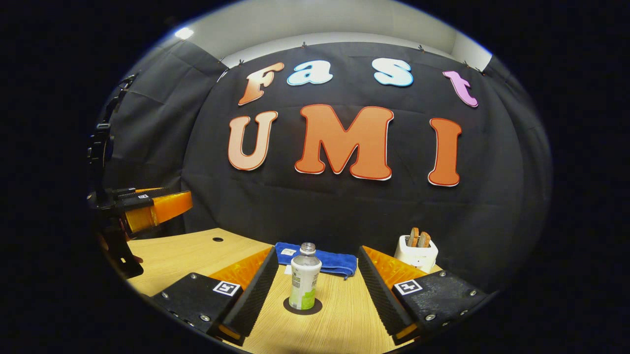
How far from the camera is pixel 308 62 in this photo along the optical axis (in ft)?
1.948

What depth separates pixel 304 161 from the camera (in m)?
0.582

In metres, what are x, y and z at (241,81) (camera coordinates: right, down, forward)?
(-0.465, -0.705, 0.714)

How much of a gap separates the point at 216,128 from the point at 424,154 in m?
1.023

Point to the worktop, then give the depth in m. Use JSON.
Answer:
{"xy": [197, 252], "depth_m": 0.426}

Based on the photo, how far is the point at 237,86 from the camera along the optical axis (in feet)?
2.354

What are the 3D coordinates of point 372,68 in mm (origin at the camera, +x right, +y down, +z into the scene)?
(253, -579, 503)

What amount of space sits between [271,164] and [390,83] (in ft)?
2.082

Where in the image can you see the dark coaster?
(302, 311)

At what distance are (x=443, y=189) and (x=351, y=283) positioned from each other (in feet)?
1.576

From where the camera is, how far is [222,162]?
0.711 metres

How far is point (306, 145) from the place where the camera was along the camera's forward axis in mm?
581

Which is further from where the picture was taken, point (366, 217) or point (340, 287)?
point (366, 217)

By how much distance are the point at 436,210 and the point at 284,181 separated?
594 millimetres

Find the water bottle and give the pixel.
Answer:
[304,284]

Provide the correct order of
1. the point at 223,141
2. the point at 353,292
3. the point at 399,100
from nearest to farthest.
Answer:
the point at 353,292 < the point at 399,100 < the point at 223,141

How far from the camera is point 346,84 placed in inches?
21.15

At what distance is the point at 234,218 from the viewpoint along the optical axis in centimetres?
68.9

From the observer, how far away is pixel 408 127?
46.8 cm

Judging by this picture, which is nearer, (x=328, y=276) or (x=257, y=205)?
(x=328, y=276)
